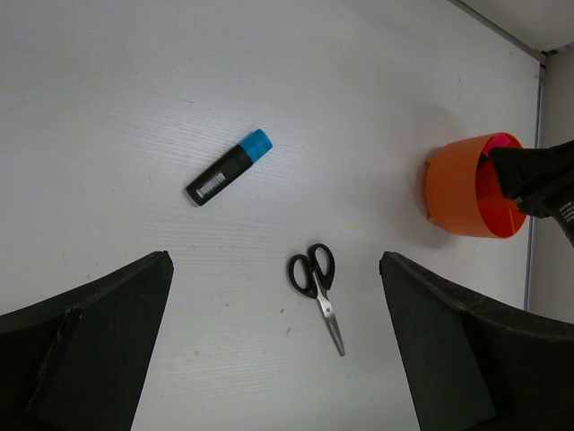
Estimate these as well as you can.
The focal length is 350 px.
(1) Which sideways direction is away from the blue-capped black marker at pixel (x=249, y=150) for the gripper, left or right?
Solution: right
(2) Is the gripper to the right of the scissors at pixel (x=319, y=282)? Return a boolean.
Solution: false
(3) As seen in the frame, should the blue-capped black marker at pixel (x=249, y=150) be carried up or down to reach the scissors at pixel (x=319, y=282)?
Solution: down
